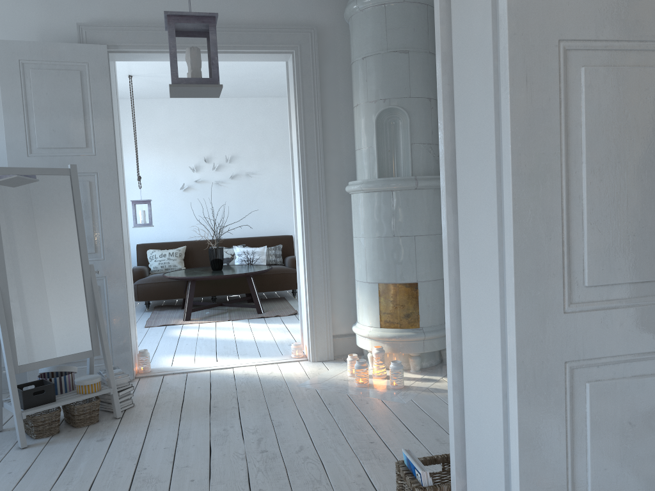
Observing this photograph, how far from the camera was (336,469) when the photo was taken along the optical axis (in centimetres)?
251

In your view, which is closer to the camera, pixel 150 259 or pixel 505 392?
pixel 505 392

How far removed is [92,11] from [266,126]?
4276 millimetres

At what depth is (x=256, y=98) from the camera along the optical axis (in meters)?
8.07

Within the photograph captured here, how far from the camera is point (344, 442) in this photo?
2.81 metres

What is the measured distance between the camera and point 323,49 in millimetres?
4247

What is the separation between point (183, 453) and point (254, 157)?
586 centimetres

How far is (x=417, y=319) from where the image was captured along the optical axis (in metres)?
3.86

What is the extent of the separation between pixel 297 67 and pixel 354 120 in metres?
0.59

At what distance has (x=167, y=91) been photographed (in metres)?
7.43

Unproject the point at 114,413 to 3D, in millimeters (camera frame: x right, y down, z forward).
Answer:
(-1241, 923, 3310)

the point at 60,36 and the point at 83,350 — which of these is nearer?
the point at 83,350

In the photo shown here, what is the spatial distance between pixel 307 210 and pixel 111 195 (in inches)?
54.4

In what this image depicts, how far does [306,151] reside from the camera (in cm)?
421

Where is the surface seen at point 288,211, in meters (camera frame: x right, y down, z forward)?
(-0.57, -0.65, 8.27)

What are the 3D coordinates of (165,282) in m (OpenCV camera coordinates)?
(-2.02, 0.33, 7.05)

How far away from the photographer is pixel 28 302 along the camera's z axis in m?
3.11

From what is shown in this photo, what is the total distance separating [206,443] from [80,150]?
7.22ft

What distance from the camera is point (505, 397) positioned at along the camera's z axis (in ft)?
4.49

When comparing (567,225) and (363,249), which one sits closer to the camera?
(567,225)

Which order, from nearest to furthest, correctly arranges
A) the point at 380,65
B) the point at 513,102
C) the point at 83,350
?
1. the point at 513,102
2. the point at 83,350
3. the point at 380,65

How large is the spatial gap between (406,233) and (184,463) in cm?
201

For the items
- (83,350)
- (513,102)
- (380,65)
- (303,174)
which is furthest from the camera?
(303,174)
